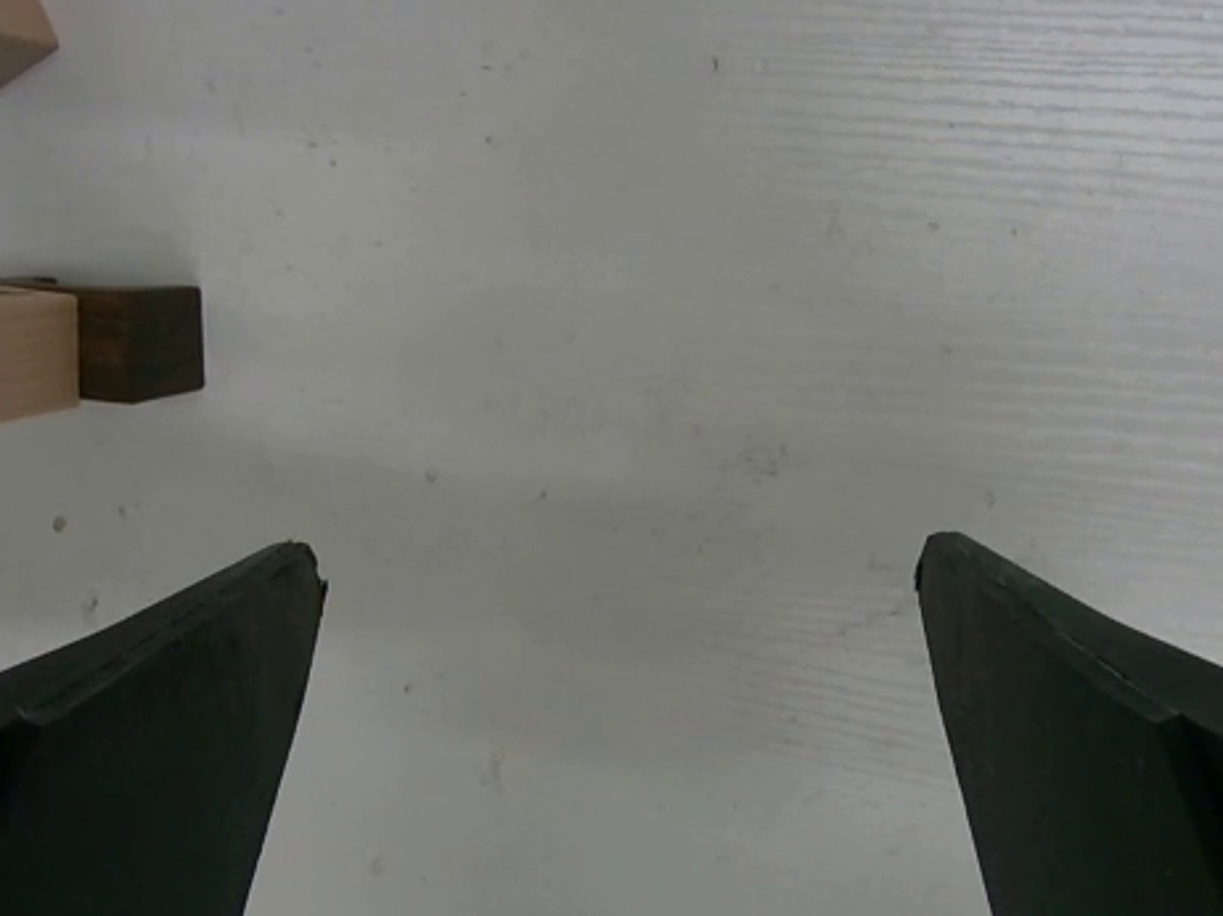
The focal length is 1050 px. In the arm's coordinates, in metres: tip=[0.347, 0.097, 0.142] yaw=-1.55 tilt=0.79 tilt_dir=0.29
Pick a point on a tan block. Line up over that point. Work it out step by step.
Tan block: at (27, 326)
Spot straight below the gripper: (756, 448)
Error right in the image ≈ -0.171 m
Error up in the image ≈ 0.033 m
Image right, in the arm's axes = (cos(yaw), sin(yaw)) = (cos(-1.55), sin(-1.55)) = (0.021, -1.000)
Image up, in the arm's axes = (-sin(yaw), cos(yaw)) = (1.000, 0.021)
Move = error right * image right + error up * image up = -0.171 * (0.021, -1.000) + 0.033 * (1.000, 0.021) = (0.029, 0.172) m
New position = tip + move = (0.347, 0.097) + (0.029, 0.172) = (0.376, 0.269) m
Distance to move = sqrt(0.029^2 + 0.172^2) = 0.174 m
Lined up already (within 0.02 m)? 0.174 >= 0.02, so no
